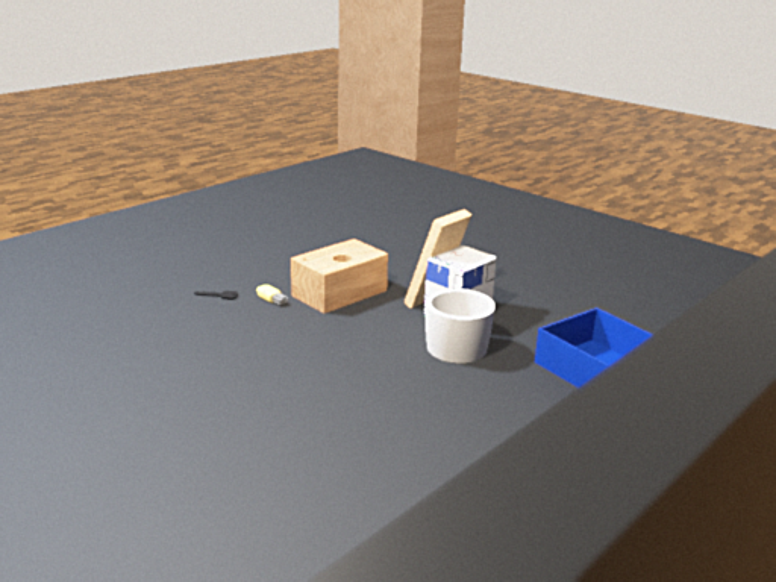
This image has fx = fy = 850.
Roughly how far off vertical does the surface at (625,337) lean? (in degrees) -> 0
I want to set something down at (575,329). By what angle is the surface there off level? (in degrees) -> 90
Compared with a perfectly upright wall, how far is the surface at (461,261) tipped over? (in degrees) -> 90
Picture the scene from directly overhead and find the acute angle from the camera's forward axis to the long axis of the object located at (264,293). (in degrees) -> 46
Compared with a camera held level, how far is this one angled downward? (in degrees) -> 25
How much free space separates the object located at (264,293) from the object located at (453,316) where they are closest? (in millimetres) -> 180
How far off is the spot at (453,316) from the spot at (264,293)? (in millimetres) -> 229
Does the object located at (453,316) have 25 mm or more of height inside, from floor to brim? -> Yes
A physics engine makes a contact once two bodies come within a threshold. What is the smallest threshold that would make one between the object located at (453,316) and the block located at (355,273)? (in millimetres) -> 119
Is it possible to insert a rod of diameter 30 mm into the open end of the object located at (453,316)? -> Yes
